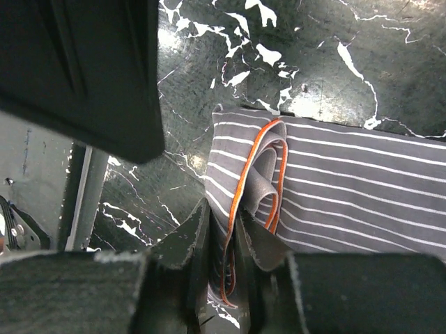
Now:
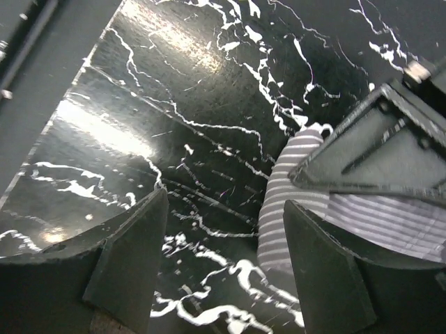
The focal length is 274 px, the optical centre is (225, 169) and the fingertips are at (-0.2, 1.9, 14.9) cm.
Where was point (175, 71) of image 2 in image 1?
[183, 120]
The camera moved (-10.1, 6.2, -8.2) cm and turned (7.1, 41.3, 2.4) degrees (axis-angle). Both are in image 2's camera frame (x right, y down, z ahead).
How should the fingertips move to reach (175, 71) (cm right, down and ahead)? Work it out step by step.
Same point in image 1: (183, 120)
Lens distortion: small
With the camera's turn undone = (183, 120) rotated by (-7.1, -41.3, -2.4) degrees = (-101, 148)
Shift in x = -101 - 175 = -276 px
Pixels from centre = -101 - 225 = -326 px
Depth = (focal length · move right - pixels from centre · move ahead) / shift = (274 · (-10.1) - (-326) · (-8.2)) / (-276) = (-2767.4 - 2673.2) / (-276) = -5440.6 / (-276) = 19.7 cm
Right of the camera = (x - centre x) · depth / focal length = (175 - 225) · 19.7 / 274 = -3.6 cm
Down from the camera = (y - centre y) · depth / focal length = (71 - 169) · 19.7 / 274 = -7.0 cm
From the fingertips = (right, down, depth) - fingertips = (-3.6, -7.0, 19.7) - (-0.2, 1.9, 14.9) = (-3.4, -8.9, 4.8) cm
Between the fingers? no
